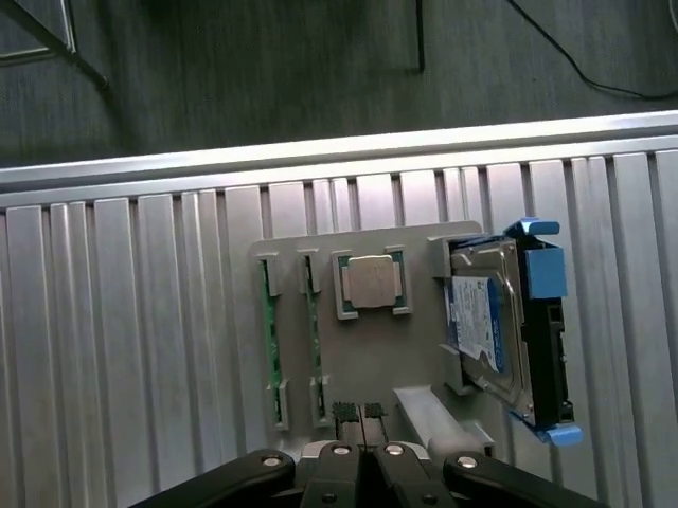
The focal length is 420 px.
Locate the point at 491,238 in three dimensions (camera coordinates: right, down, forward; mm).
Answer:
(98, -13, 266)

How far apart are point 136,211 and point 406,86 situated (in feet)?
3.47

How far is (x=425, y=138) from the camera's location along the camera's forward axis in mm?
382

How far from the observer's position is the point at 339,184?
379 millimetres

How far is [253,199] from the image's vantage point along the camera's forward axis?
37.7 cm

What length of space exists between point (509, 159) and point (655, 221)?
0.492 feet

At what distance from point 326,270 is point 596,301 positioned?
248 millimetres

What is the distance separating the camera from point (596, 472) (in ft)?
1.23

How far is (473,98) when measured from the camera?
1.25 metres

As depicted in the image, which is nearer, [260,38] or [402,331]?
[402,331]

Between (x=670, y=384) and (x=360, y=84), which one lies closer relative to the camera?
(x=670, y=384)

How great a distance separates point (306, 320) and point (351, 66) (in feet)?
3.54

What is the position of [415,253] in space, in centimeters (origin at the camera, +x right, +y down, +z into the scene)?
(6.9, -0.5, 37.0)

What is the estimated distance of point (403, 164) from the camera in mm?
381

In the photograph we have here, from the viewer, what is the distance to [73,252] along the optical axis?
0.37 meters

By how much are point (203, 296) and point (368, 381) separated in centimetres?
16.4

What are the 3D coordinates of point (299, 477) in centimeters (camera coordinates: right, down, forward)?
(-0.9, 5.3, 10.1)

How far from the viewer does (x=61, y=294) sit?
37.2 cm

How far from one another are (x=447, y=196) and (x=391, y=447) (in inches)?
11.81

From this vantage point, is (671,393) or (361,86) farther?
(361,86)

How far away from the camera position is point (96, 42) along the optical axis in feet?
4.04
